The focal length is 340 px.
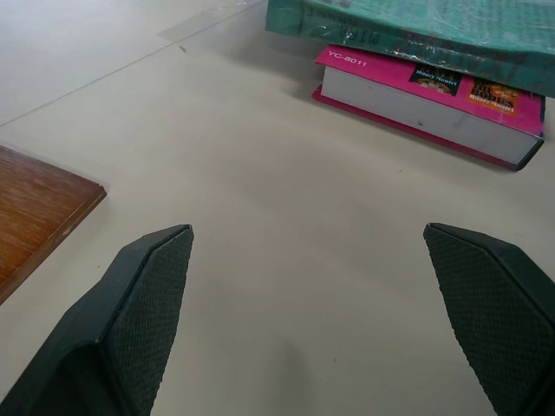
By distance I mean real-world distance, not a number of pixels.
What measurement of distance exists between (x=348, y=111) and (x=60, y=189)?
202mm

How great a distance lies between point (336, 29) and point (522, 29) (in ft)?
0.439

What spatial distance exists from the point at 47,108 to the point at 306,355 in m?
0.238

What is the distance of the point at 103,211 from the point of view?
7.51 inches

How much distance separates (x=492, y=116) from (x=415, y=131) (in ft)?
0.162

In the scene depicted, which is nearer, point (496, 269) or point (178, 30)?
point (496, 269)

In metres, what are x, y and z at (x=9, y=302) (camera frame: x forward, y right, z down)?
(0.157, -0.125, 0.044)

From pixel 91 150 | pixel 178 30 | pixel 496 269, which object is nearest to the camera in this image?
pixel 496 269

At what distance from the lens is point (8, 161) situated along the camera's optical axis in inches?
7.83

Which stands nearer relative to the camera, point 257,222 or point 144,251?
point 144,251

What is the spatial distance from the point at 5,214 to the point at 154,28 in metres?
0.228

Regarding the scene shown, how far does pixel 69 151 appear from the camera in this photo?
214mm

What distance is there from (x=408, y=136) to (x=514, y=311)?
209 millimetres

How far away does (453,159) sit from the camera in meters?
0.240

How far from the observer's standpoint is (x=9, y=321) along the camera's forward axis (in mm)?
152

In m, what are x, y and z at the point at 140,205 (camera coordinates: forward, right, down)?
(0.194, -0.078, -0.002)

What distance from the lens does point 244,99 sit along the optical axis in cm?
26.4

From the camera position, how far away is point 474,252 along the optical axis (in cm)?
7.8

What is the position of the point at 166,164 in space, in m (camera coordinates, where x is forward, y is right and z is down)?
(0.214, -0.070, -0.028)

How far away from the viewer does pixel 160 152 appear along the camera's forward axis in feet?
0.723

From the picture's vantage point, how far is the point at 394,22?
0.784 feet

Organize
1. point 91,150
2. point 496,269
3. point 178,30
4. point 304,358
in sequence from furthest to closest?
point 178,30
point 91,150
point 304,358
point 496,269

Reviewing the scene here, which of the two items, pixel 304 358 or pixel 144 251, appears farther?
pixel 304 358
